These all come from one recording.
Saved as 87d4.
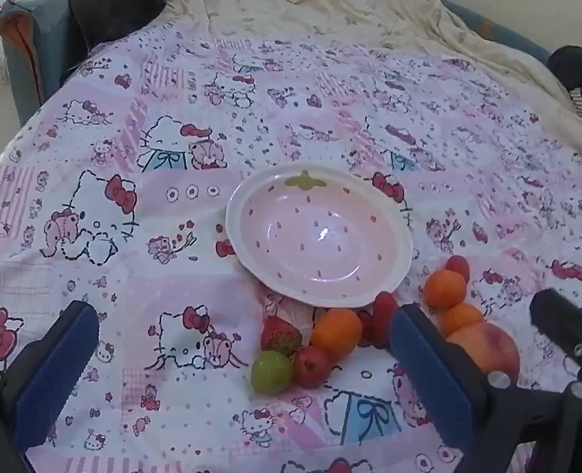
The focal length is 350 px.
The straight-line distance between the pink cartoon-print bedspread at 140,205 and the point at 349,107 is 15 inches.
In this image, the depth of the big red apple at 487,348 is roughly 9 inches.
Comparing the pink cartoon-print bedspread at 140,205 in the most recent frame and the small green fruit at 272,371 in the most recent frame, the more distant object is the pink cartoon-print bedspread.
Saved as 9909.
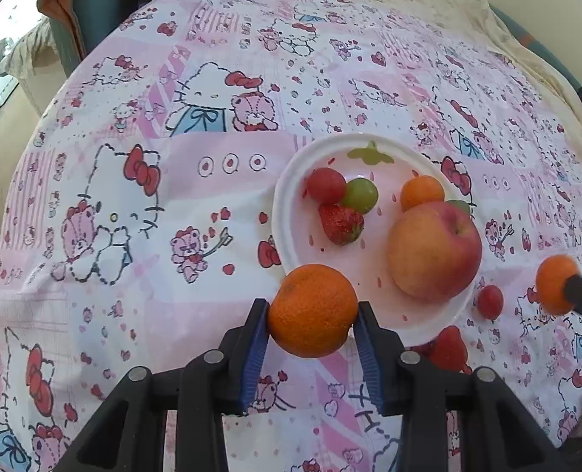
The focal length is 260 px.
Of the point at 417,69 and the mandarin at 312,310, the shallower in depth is the mandarin at 312,310.
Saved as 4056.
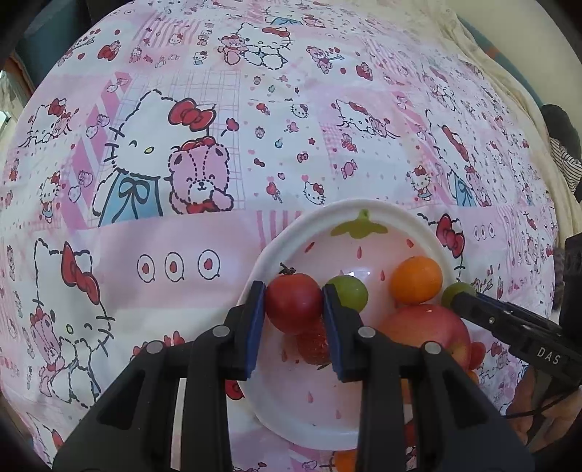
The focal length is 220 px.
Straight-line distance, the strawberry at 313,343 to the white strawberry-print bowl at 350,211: 4 inches.
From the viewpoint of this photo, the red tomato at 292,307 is 4 inches away.
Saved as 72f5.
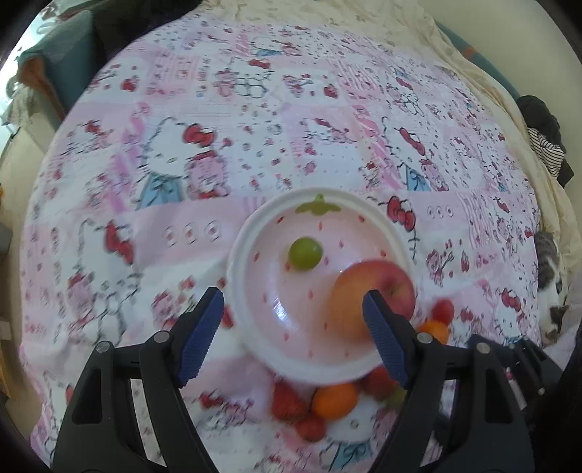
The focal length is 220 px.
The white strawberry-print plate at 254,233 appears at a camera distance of 8 inches.
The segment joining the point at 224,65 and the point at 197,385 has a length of 18 inches.
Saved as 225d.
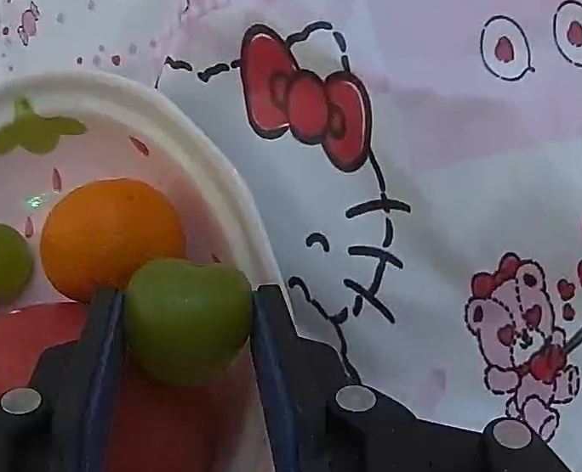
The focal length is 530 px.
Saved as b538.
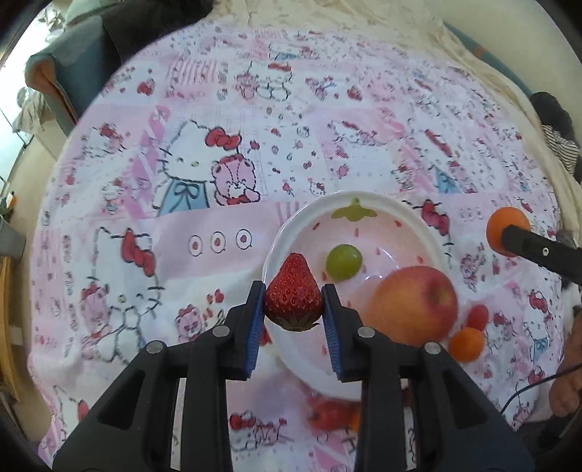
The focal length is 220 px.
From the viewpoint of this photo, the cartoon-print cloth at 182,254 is 7 inches away.
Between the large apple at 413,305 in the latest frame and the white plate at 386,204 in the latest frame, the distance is 5 inches.
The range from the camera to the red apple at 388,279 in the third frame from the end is 7 inches.
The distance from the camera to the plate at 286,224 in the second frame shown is 8 inches.
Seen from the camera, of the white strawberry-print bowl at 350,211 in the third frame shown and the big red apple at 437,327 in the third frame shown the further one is the white strawberry-print bowl.
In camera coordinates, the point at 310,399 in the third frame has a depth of 5 inches.
